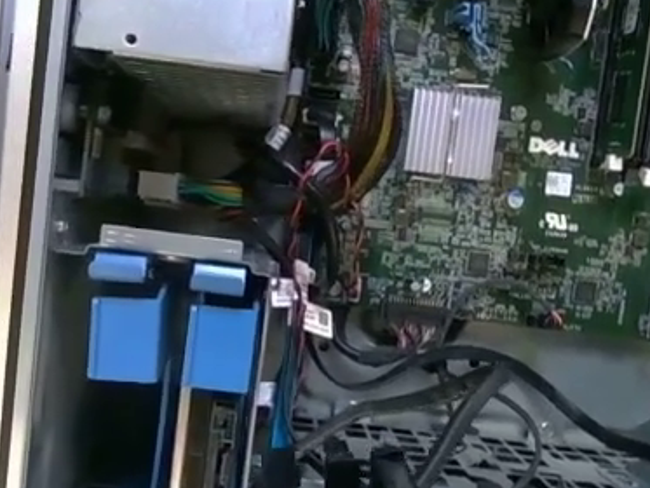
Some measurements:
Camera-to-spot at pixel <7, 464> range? 0.198 m
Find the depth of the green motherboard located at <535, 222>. 0.362 m
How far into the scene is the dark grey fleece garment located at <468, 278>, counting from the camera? Not found
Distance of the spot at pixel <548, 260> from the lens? 0.363 m
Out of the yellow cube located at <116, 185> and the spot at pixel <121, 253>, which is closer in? No yellow cube in this image
